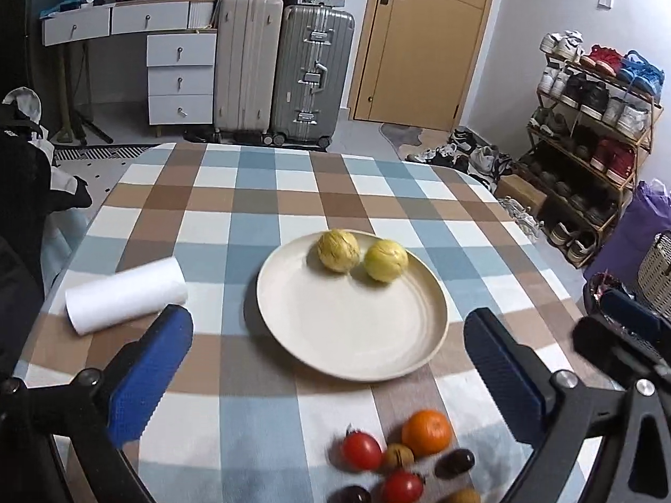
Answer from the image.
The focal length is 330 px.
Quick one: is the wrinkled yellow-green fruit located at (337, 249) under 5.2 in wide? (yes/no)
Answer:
yes
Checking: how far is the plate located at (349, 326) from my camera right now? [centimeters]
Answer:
37 cm
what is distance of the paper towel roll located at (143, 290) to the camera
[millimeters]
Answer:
314 mm
